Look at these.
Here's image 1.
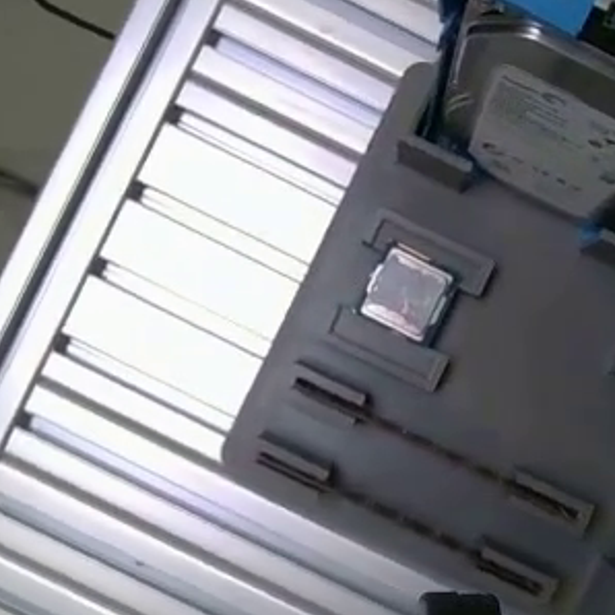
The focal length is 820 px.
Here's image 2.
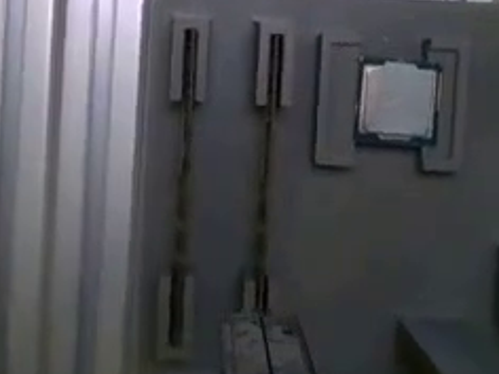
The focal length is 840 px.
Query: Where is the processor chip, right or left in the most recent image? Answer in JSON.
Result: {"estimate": "right"}
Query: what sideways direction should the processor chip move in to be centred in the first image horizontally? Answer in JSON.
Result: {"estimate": "left"}
